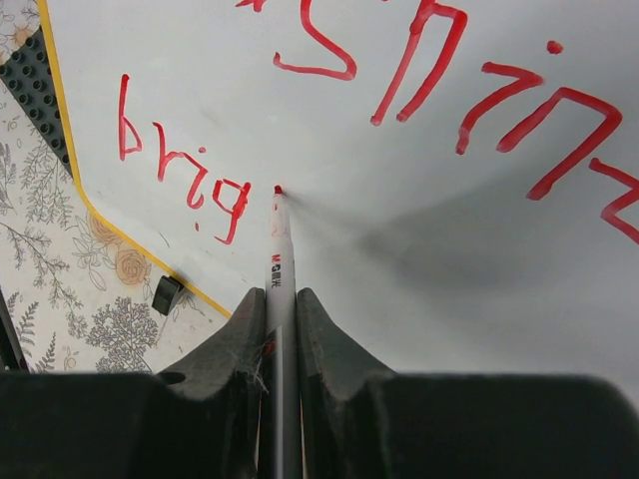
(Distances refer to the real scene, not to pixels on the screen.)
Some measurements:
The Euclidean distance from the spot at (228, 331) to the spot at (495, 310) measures 4.3 in.
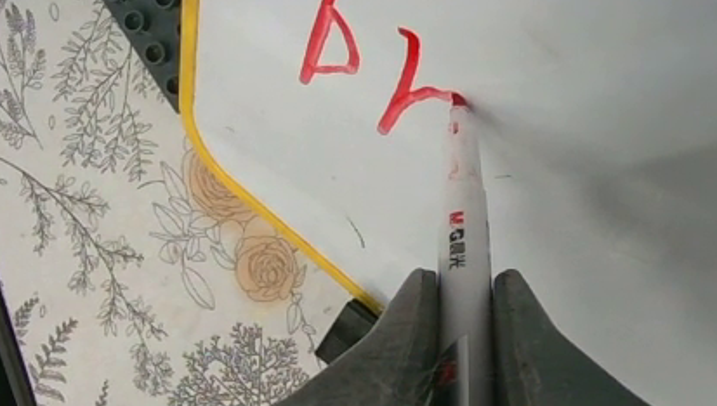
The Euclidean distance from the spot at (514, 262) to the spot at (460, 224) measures 2.7 in.
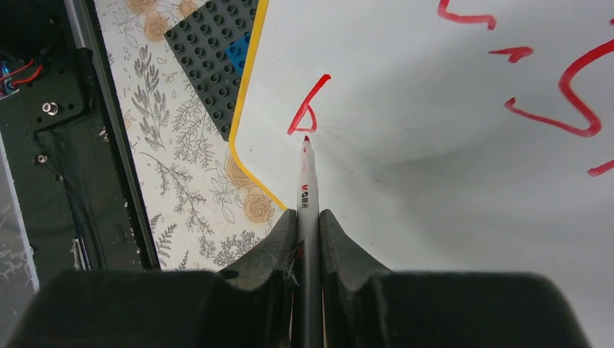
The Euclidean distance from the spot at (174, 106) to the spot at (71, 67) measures 4.8 in.
